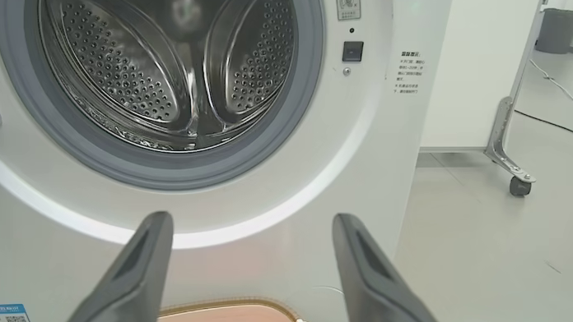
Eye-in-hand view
Q1. What's the camera's distance to the spot at pixel (317, 291)?
Options: 0.169 meters | 0.317 meters | 0.090 meters | 0.595 meters
A1. 0.595 meters

Q2. Is it the case that the spot at pixel (541, 261) is closer to the camera than the spot at pixel (16, 197)?
Options: No | Yes
A2. No

Q3. Of the spot at pixel (283, 241) and the spot at pixel (19, 86), which is a longer way from the camera?
Options: the spot at pixel (19, 86) | the spot at pixel (283, 241)
A3. the spot at pixel (283, 241)

